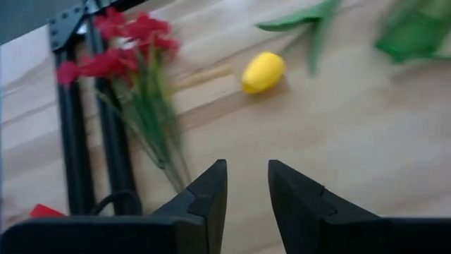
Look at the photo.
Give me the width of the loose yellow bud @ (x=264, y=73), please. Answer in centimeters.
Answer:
4.9 centimeters
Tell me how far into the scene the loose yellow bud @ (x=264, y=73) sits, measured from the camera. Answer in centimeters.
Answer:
22.6 centimeters
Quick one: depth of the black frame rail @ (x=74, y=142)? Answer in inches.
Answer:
10.2 inches
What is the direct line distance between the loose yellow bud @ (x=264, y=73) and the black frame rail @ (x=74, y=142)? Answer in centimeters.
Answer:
22.6 centimeters
